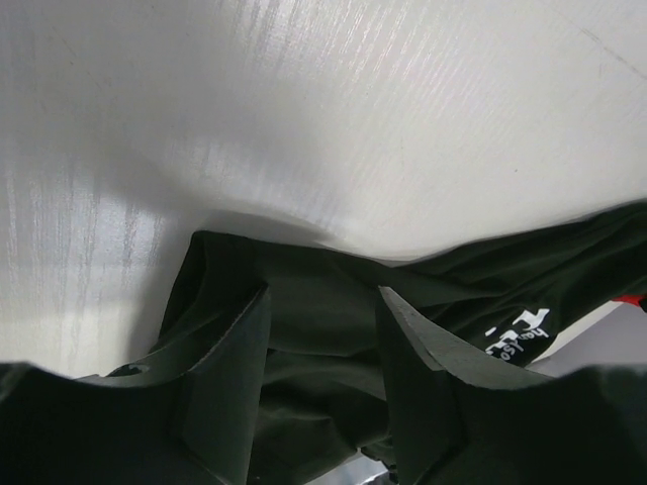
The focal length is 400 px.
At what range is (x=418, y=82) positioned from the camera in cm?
12.0

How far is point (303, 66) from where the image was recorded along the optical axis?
101 millimetres

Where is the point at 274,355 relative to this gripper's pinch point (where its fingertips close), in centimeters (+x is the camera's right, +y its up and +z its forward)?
(-1.9, -3.1, 3.9)

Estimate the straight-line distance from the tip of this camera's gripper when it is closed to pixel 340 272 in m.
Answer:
0.03

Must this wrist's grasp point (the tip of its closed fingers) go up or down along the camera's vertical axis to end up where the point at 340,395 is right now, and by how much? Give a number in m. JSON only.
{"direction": "down", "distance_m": 0.081}

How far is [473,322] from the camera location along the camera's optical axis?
275mm

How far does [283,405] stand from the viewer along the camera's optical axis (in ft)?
0.79

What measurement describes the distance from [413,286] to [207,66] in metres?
0.15

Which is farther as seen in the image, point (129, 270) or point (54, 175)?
point (129, 270)

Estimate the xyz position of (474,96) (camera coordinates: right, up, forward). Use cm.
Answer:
(5.4, 5.4, 13.5)

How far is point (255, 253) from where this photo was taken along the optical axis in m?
0.14

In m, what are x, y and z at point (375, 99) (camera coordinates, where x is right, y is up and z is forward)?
(0.017, 0.046, 0.119)

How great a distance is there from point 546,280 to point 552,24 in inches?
7.80

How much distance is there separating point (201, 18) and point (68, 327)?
11.3 cm

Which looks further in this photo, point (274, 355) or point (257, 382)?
point (274, 355)

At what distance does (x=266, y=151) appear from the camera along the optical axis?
0.381ft

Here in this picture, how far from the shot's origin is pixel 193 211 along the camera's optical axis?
0.12 m

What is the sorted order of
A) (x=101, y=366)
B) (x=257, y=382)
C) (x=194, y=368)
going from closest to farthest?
(x=194, y=368) < (x=257, y=382) < (x=101, y=366)

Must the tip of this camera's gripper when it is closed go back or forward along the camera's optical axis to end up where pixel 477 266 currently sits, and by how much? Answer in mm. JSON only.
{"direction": "forward", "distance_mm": 76}

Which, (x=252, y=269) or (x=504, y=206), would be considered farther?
(x=504, y=206)

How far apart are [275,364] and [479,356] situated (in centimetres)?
12.8

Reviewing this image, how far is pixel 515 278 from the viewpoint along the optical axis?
0.25 meters

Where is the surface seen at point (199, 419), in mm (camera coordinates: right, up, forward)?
(-21, -30, 72)

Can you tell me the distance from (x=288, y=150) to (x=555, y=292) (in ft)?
1.02

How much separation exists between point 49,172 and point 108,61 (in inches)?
1.24

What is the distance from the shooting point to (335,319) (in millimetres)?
188

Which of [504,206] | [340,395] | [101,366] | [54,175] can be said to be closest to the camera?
[54,175]
